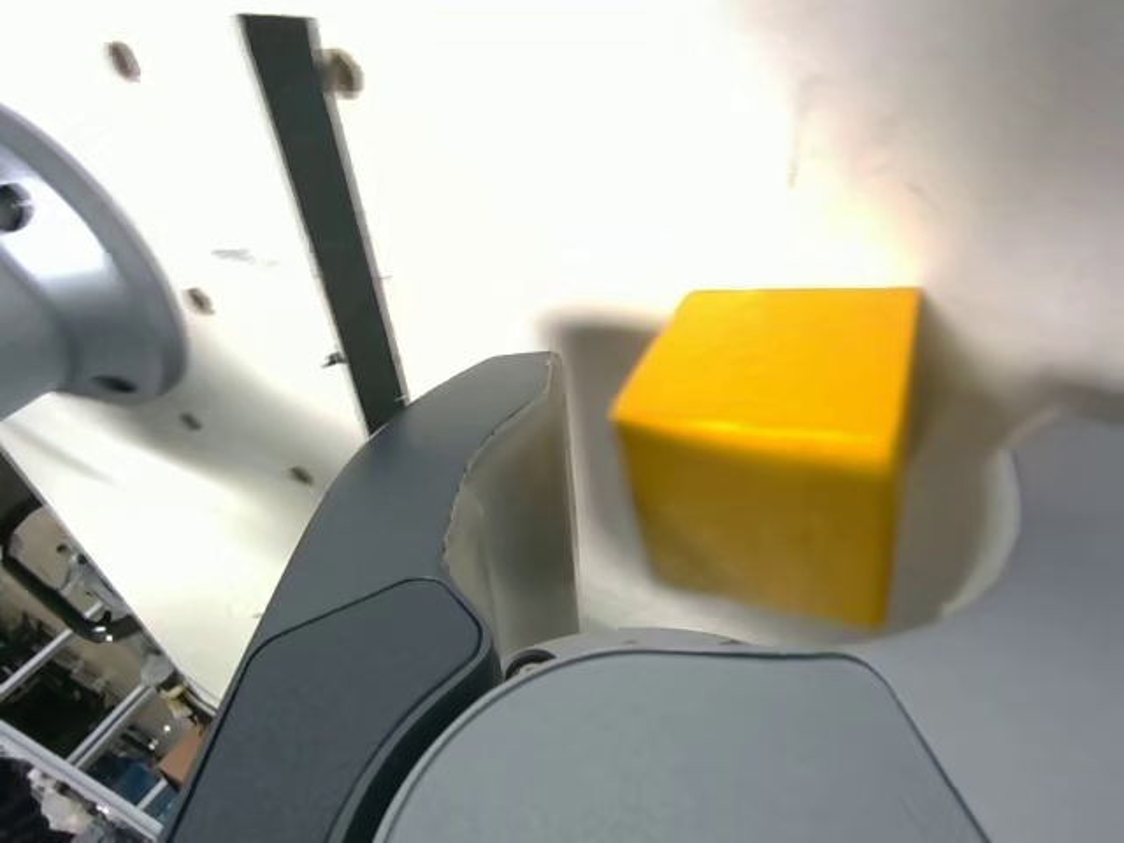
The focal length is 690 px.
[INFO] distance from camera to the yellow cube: 4 in
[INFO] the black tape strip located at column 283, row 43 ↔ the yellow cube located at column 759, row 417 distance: 5 in
